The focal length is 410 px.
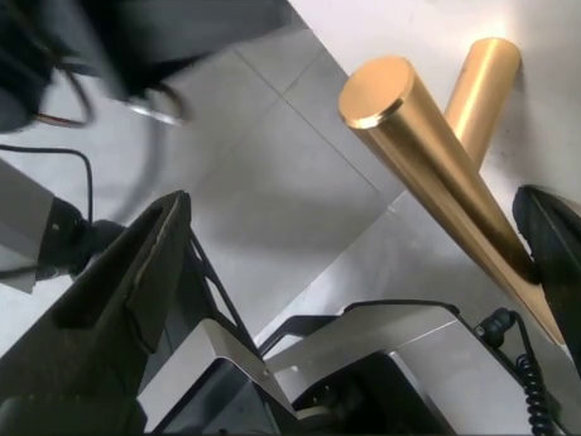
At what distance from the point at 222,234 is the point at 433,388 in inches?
17.84

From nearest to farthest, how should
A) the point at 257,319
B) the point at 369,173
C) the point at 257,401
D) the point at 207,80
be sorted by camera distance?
the point at 257,401 → the point at 207,80 → the point at 369,173 → the point at 257,319

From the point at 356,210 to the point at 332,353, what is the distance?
12.90 inches

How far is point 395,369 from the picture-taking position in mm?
586

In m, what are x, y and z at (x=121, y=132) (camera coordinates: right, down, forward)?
(-0.235, -0.121, 0.597)

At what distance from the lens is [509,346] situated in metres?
0.62

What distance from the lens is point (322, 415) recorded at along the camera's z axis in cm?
52.8

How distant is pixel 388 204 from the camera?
874mm

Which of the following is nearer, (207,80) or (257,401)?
(257,401)

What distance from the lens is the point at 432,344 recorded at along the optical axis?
570 millimetres

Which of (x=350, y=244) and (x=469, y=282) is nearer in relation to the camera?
(x=469, y=282)

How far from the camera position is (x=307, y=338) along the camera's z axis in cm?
66.8

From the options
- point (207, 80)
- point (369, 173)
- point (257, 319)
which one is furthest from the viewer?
point (257, 319)

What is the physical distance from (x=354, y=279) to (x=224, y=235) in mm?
301

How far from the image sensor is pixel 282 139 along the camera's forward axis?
68.1 centimetres

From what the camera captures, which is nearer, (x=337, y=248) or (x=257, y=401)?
(x=257, y=401)

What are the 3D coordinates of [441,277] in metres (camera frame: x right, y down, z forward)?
(0.287, 0.112, 0.761)

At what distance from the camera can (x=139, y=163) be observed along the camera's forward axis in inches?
25.28

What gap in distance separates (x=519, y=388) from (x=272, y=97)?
0.52 metres

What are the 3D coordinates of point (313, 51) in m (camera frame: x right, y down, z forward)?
(0.035, -0.241, 0.591)

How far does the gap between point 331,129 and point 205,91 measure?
220 millimetres

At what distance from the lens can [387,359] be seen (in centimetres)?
59.4

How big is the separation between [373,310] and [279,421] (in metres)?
0.24
